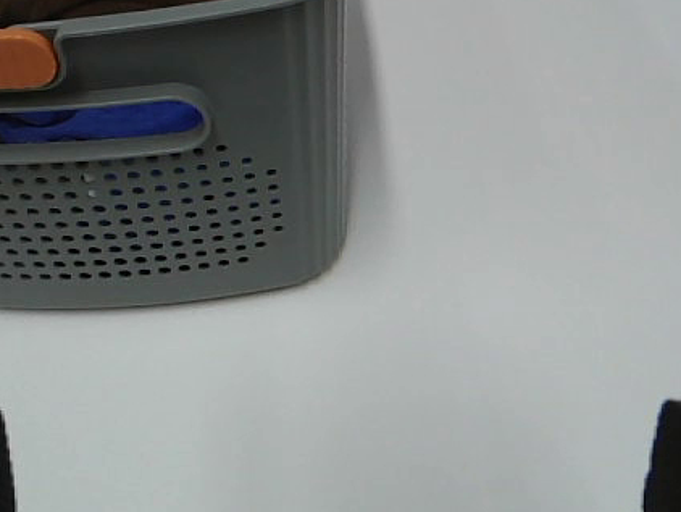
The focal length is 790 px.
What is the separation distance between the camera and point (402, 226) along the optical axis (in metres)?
0.47

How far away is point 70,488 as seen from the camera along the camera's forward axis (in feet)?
1.23

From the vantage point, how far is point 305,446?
383 mm

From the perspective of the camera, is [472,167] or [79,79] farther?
[472,167]

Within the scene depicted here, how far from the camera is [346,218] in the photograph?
47.9 cm

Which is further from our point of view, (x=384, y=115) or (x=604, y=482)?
(x=384, y=115)

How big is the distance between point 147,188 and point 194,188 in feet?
0.07

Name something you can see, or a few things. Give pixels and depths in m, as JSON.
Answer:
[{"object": "grey basket", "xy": [123, 204], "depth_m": 0.369}, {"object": "blue cloth", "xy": [123, 113], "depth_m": 0.332}]

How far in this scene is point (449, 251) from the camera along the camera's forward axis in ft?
1.51

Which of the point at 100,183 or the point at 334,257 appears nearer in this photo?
the point at 100,183

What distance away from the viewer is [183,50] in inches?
11.95

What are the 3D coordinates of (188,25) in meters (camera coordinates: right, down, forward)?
(-0.057, -0.086, 0.295)

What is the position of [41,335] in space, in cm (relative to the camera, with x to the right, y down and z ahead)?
(-16.2, 4.3, 43.2)

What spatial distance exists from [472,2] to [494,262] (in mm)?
266

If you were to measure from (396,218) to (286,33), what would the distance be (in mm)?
190

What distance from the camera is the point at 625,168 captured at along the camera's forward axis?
0.50 meters

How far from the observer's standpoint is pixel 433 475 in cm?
37.1

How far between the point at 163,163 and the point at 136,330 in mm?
119
